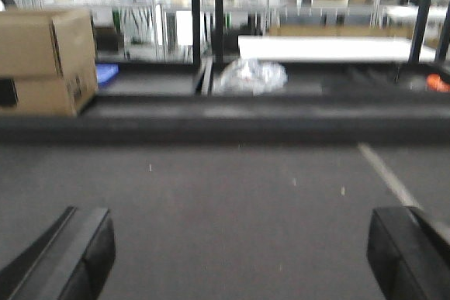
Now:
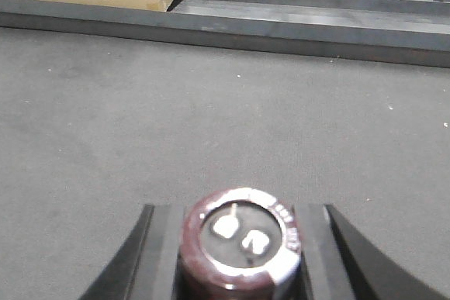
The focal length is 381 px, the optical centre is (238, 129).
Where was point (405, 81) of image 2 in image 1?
[304, 158]
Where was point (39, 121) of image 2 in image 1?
out of view
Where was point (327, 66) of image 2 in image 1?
[235, 152]
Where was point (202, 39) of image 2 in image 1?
[112, 138]
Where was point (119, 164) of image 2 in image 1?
hidden
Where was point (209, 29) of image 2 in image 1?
[118, 127]
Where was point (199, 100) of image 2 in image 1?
[108, 194]
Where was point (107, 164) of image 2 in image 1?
out of view
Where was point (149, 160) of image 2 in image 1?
hidden
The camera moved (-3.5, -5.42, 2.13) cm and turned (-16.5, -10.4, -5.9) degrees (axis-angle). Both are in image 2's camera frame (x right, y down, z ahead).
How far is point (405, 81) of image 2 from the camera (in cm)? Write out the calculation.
In image 1: (304, 158)
Lens distortion: small
With the camera's turn undone = (304, 158) rotated by (16.5, 10.4, 5.9) degrees = (383, 57)
Parallax in y = 57 - 81 = -24 px
Pixels from centre = 57 - 129 = -72 px
Depth = (focal length * move down - pixels from centre * move ahead) / parallax = (381 * (-5.42) - (-72) * 2.13) / (-24) = (-2065.02 - (-153.36)) / (-24) = -1911.66 / (-24) = 79.7 cm
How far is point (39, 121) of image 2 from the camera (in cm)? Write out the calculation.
In image 1: out of view, so can't triangulate
Depth ~ 68.6 cm
